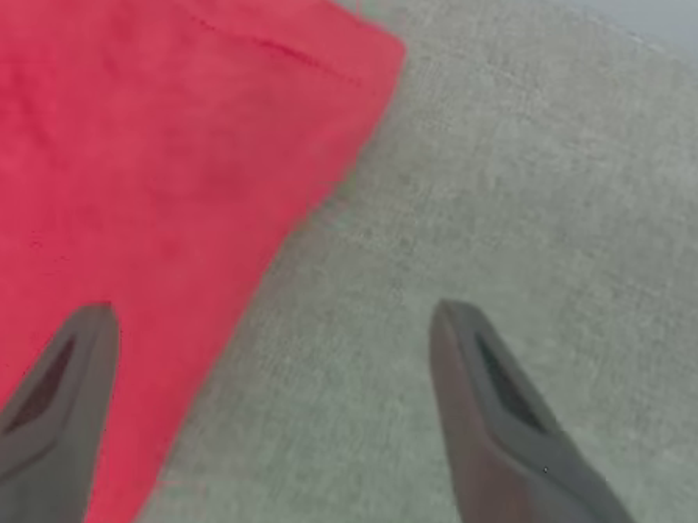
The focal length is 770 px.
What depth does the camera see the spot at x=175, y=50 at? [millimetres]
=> approximately 206 millimetres
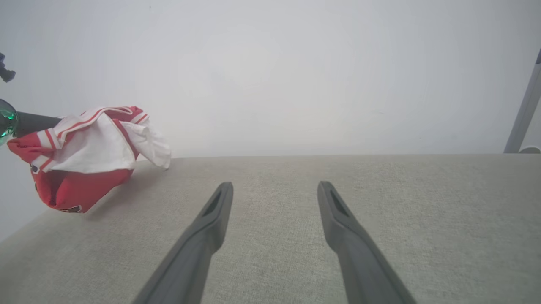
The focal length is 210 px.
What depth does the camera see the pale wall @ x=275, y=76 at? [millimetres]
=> approximately 504 millimetres
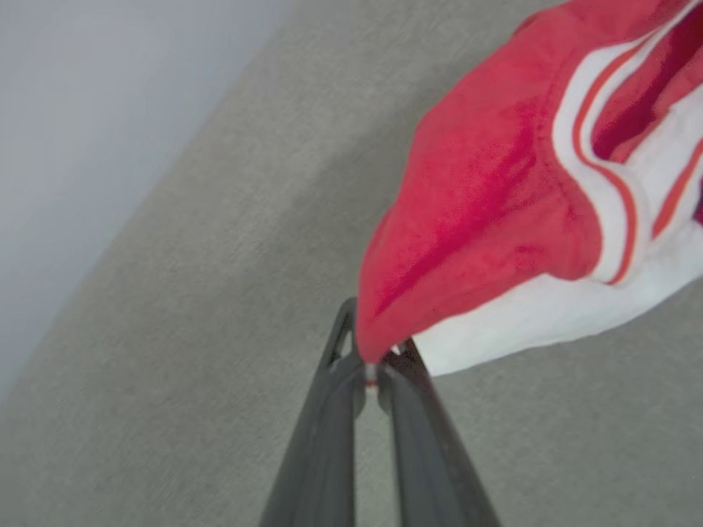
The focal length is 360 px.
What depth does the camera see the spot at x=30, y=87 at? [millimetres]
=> approximately 260 millimetres
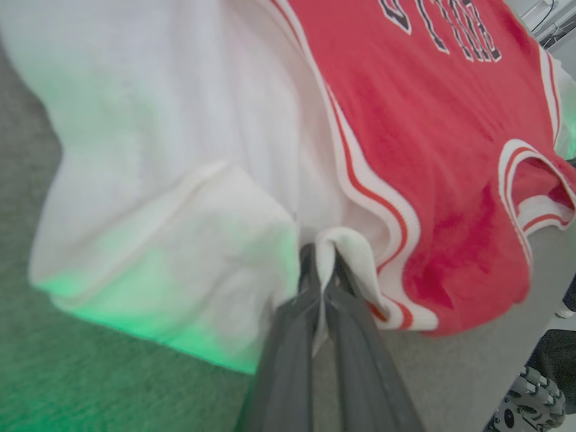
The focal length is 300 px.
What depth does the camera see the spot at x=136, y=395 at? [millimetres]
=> approximately 76 millimetres
